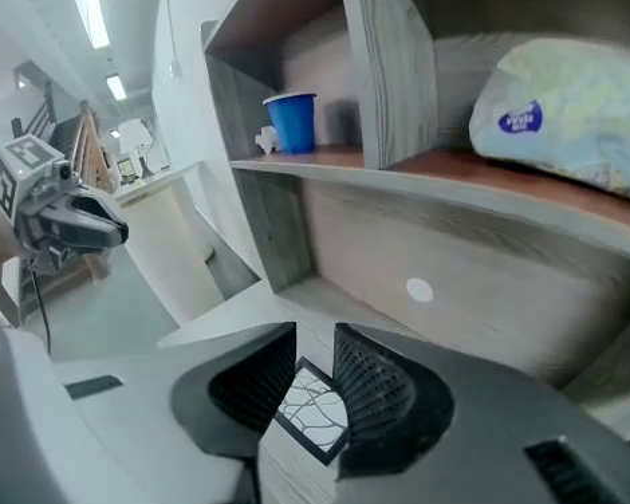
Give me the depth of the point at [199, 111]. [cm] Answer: 78.7 cm
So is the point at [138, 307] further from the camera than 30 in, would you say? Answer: yes
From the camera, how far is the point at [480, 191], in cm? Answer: 8.5 cm
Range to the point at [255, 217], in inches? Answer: 16.5 in
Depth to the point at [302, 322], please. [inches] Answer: 17.8 in
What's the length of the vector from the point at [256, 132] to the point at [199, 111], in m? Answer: 0.788 m
